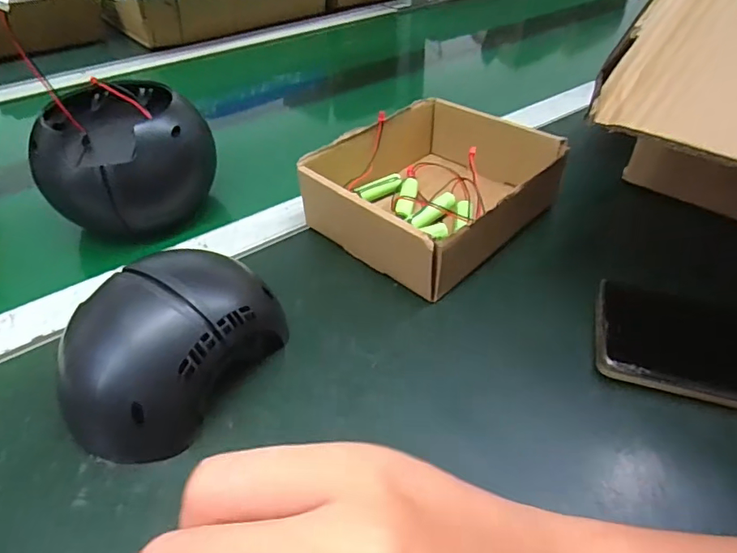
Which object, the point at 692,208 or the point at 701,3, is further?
the point at 692,208

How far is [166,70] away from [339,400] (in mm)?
628

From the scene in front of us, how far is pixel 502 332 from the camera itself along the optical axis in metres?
0.325

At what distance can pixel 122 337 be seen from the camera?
0.265 metres

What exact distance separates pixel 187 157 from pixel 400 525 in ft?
1.136

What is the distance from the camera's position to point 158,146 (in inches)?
14.21

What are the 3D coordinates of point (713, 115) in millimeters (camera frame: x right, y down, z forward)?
(177, -83, 259)

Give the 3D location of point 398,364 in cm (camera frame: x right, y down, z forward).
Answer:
(1.8, 5.3, 30.5)

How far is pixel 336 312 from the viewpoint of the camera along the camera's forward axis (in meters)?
0.336

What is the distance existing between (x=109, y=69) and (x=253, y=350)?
556mm

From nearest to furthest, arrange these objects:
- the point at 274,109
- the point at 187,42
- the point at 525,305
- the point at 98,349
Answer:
the point at 98,349 → the point at 525,305 → the point at 187,42 → the point at 274,109

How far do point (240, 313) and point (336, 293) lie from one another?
0.090 metres

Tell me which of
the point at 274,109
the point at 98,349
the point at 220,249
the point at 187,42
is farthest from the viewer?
the point at 274,109

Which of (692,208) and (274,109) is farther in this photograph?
(274,109)

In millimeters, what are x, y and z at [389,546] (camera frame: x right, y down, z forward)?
(4, 51, 95)

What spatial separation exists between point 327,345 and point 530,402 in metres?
0.126

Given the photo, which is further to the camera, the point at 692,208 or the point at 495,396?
the point at 692,208

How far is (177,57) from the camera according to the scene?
28.55 inches

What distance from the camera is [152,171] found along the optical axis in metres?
0.369

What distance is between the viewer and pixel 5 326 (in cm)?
33.3

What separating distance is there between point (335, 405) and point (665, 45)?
0.908 ft

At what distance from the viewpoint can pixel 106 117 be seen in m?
0.411

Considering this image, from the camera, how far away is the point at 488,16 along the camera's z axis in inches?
35.89
